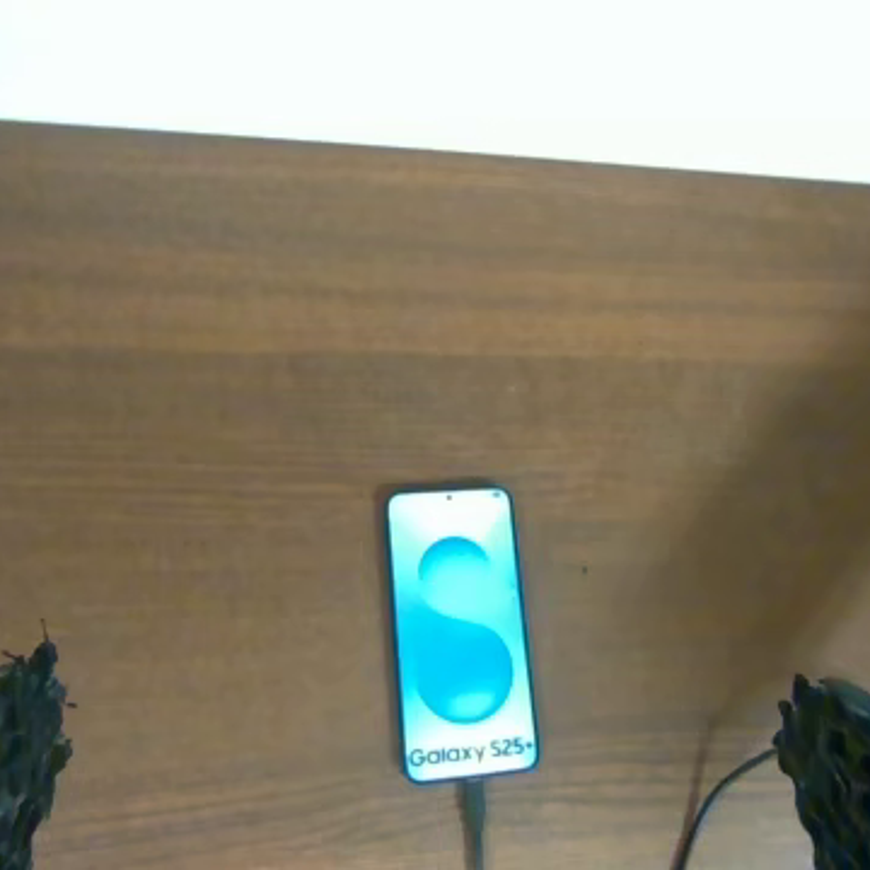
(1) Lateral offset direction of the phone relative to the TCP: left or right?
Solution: Right.
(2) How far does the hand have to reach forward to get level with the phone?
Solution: 27.8 cm.
